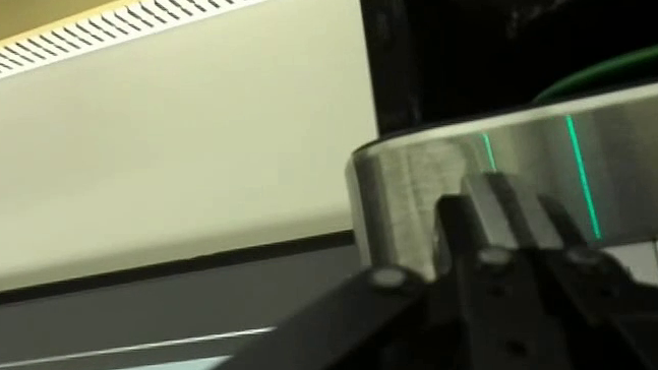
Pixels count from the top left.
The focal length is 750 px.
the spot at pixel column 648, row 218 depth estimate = 151 mm
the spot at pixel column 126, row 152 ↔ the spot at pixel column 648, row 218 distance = 547 mm
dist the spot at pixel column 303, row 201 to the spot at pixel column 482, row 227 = 431 mm
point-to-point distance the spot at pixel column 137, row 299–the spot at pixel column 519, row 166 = 501 mm
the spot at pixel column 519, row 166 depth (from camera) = 162 mm
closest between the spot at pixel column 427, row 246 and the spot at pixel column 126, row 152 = the spot at pixel column 427, row 246
